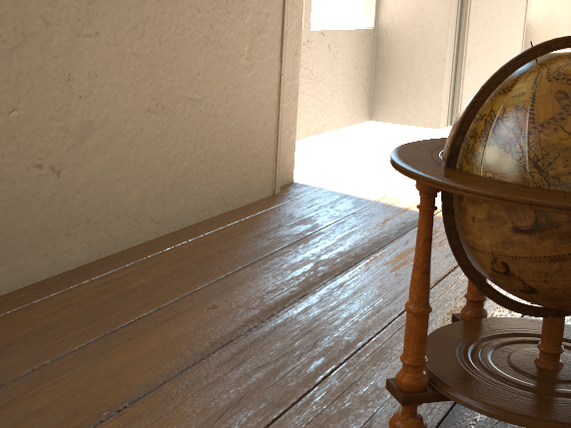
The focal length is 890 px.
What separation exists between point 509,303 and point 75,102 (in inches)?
99.9

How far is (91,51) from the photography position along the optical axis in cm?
463

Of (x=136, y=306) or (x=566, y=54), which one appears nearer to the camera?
(x=566, y=54)

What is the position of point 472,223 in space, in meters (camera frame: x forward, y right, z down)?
(2.92, 0.62, 0.03)

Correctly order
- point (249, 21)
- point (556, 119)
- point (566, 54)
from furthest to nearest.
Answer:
point (249, 21), point (566, 54), point (556, 119)

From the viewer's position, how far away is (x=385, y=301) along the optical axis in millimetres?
4547

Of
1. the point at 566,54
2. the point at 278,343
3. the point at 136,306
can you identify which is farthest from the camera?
the point at 136,306

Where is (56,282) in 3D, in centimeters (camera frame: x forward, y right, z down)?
(457, -117, 35)

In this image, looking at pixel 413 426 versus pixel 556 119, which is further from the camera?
pixel 413 426

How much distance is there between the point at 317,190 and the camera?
23.0 feet

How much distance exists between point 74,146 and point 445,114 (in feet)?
22.4

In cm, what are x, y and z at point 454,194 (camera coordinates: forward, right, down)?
(298, 57, -7)

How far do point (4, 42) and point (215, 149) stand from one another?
2.03m

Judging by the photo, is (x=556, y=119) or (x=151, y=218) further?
(x=151, y=218)

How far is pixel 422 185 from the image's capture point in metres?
2.90

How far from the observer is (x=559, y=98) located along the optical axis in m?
2.75

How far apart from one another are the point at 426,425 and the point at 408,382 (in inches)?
7.6

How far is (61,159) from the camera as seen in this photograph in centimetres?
457

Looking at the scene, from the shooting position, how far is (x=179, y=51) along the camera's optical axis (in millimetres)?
5336

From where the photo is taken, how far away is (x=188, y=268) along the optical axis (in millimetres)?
4900

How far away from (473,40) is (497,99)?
8.42 metres

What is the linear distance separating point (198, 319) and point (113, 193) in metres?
1.17

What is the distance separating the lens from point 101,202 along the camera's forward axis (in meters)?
4.92
